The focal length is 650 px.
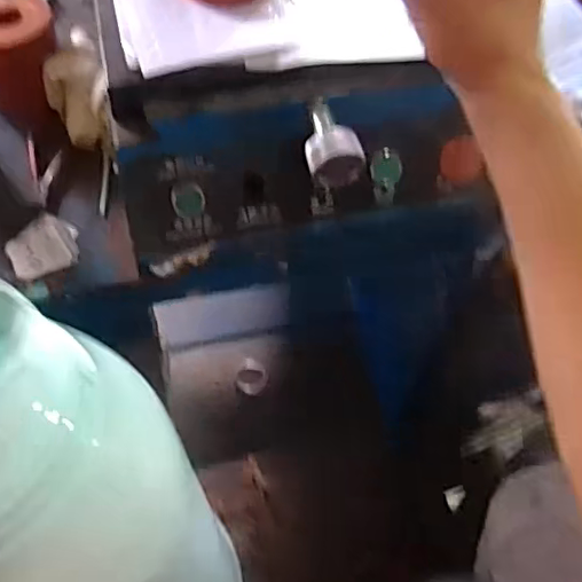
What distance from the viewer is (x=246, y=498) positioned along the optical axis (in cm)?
100.4

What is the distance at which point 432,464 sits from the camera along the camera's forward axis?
1.06m

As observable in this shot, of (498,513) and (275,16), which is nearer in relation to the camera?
(275,16)

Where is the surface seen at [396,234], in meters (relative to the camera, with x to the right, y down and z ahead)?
(0.167, -0.097, 1.082)

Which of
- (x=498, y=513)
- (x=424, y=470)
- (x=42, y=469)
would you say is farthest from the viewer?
(x=424, y=470)

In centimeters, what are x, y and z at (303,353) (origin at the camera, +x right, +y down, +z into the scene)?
(1.5, 10.5, 117.1)

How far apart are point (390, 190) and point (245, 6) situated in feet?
0.71

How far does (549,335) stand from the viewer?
321mm

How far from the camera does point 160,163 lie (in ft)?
1.81

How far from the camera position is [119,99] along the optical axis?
0.52 metres

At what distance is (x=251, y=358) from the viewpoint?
127.9 centimetres

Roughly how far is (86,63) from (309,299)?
2.011ft

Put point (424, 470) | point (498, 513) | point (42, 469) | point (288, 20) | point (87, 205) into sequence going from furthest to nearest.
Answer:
1. point (424, 470)
2. point (498, 513)
3. point (87, 205)
4. point (288, 20)
5. point (42, 469)

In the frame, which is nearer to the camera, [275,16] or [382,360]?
[275,16]

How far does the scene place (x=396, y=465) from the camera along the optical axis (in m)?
1.09

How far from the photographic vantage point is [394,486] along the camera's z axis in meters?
1.08

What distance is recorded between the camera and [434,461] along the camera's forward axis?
106.1cm

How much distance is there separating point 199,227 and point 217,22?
7.29 inches

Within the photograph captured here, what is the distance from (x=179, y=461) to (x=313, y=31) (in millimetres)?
381

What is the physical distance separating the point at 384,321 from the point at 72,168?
2.022 feet

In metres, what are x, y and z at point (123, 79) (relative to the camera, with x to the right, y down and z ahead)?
(-0.143, -0.180, 0.520)

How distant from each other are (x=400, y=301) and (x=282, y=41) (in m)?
0.62

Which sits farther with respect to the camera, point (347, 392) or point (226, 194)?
point (347, 392)
